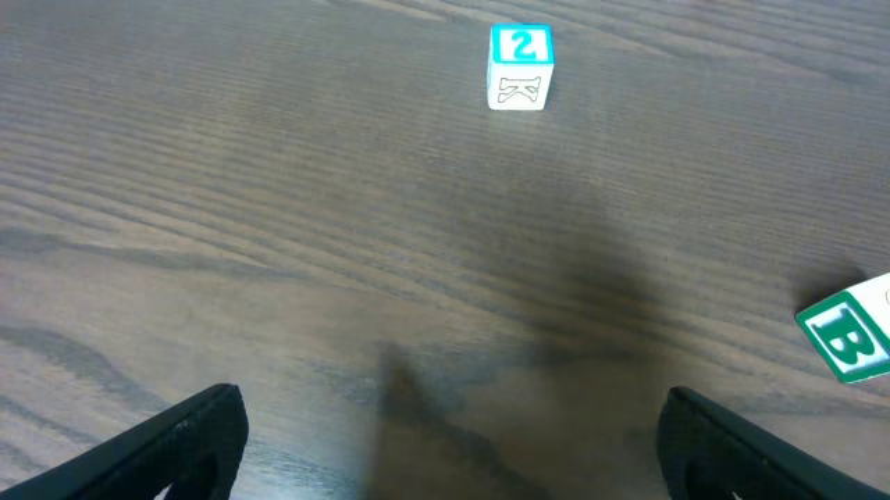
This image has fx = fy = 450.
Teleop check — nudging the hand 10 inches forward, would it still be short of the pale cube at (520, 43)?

No

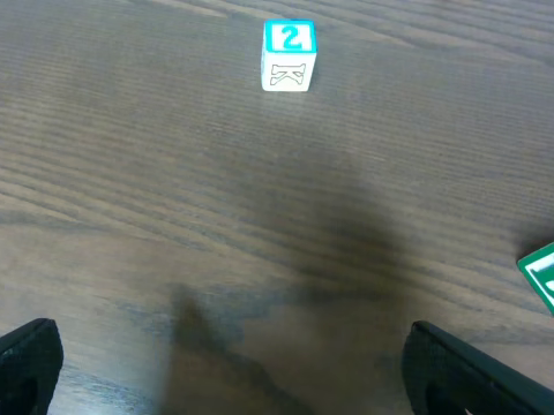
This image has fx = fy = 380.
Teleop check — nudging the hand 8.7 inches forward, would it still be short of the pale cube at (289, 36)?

No

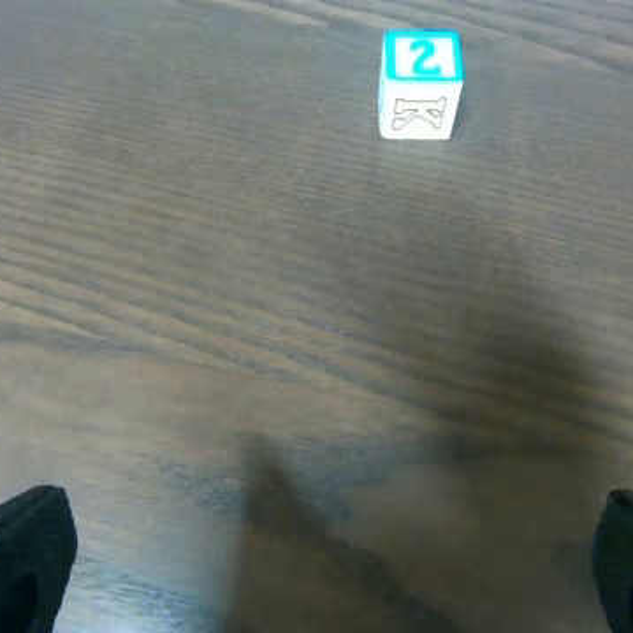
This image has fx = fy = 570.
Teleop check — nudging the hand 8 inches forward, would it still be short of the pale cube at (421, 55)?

No

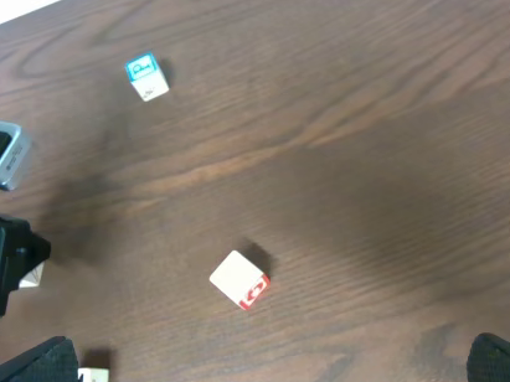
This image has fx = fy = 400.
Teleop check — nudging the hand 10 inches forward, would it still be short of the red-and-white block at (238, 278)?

No

